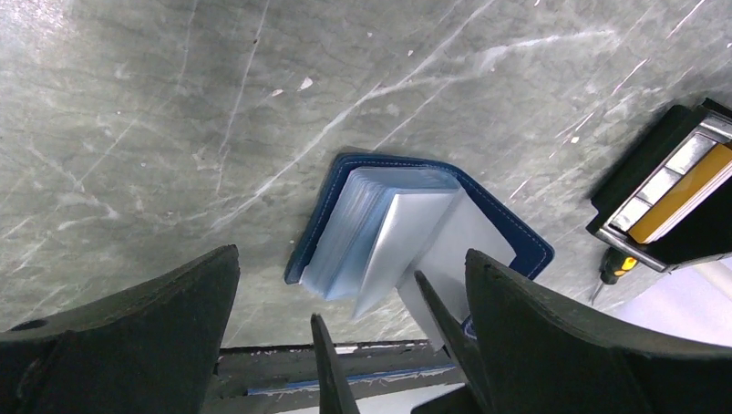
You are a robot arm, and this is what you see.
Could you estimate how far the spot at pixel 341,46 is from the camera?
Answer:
163 mm
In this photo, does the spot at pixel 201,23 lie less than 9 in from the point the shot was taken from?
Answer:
Yes
